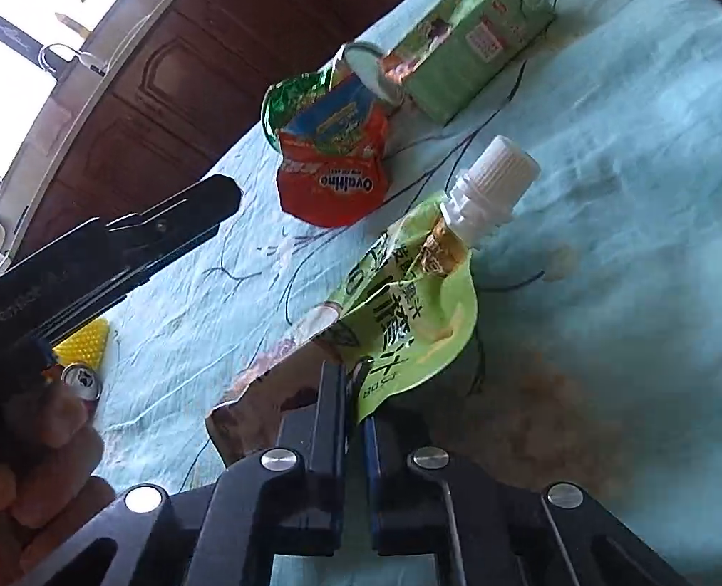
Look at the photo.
depth gap the green spouted pouch seen at x=402, y=312 vs point x=547, y=461: 2.6 centimeters
depth gap point x=557, y=60 vs point x=707, y=164: 6.2 centimeters
depth gap point x=363, y=535 vs point x=411, y=582: 2.2 centimeters
point x=571, y=315 camera depth: 11.0 centimeters
